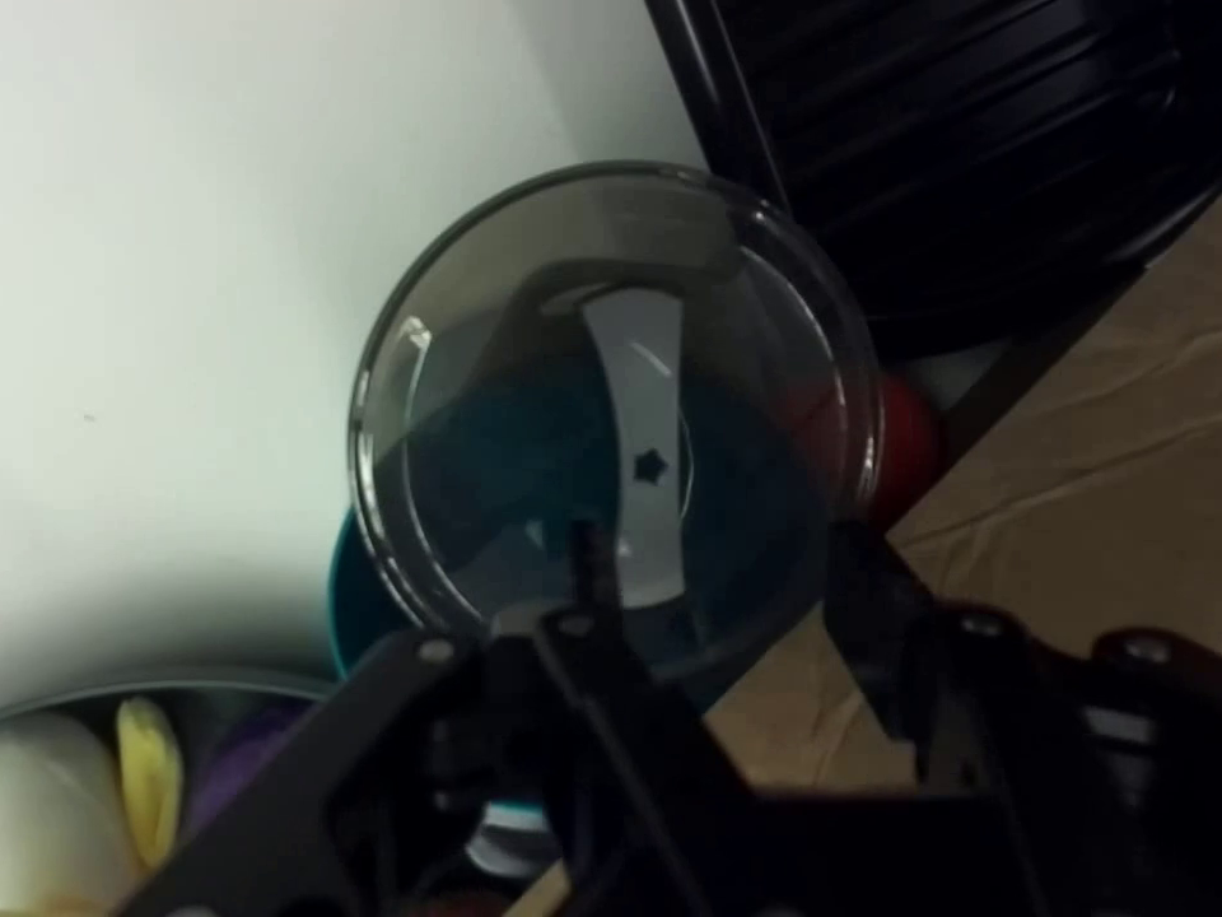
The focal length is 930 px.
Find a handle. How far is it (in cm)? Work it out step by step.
Position in the image: (646, 446)
Opposite edges: (629, 288), (671, 600)
Apparent size = √((671 − 629)² + (600 − 288)²) = 315 px
Actual size ≈ 6.4 cm
Depth = focal length × actual size / apparent size = 930 × 6.4 / 315 = 18.9 cm
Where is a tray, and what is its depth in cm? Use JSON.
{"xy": [982, 153], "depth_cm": 26.3}
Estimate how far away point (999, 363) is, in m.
0.270
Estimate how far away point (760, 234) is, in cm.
18.0
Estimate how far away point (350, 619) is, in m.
0.202
